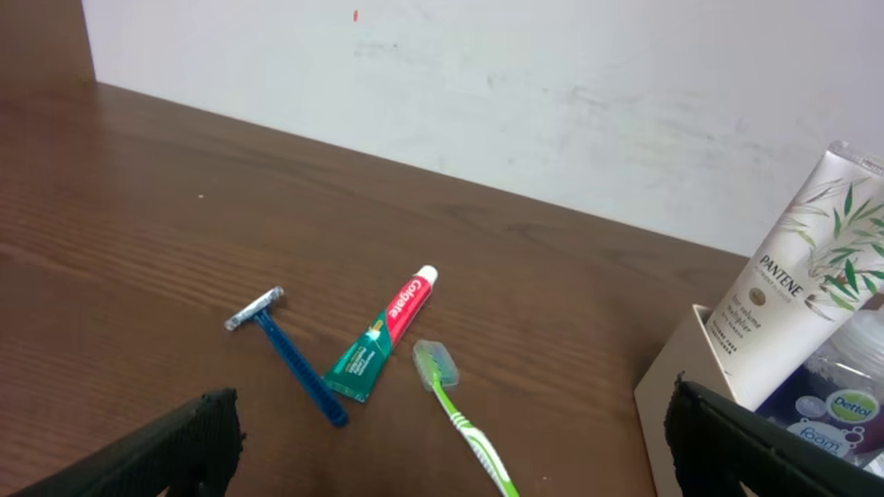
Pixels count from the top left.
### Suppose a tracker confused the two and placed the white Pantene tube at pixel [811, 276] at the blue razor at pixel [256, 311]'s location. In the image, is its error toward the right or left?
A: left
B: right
A

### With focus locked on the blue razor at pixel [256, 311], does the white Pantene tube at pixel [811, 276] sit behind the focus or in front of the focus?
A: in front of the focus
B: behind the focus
A

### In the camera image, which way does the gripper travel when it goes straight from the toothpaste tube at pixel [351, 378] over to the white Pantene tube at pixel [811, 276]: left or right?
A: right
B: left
A

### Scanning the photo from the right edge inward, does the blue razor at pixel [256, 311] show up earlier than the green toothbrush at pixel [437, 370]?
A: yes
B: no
B

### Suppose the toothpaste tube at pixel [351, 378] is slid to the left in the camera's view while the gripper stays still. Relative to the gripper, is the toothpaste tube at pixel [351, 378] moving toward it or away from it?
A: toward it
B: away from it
B

